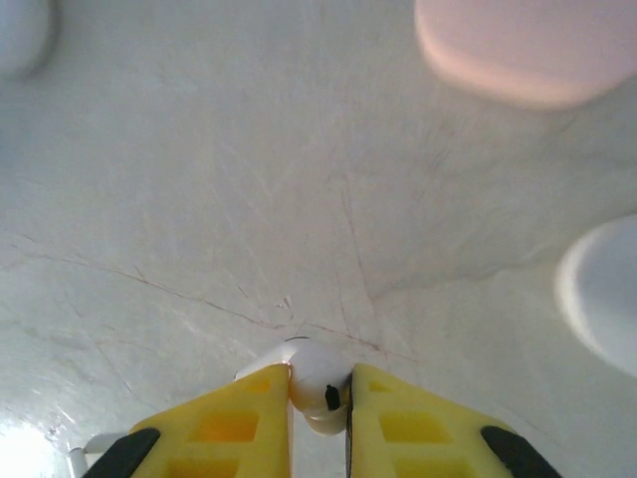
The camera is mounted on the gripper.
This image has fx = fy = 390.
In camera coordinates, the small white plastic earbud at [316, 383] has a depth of 8.2 centimeters.
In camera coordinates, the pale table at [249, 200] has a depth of 14.3 centimeters.
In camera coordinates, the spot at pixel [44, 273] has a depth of 17.7 centimeters.
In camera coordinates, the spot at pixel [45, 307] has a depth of 17.8 centimeters.
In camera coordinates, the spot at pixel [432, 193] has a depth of 12.3 centimeters.
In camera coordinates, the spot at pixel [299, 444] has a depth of 14.3 centimeters.
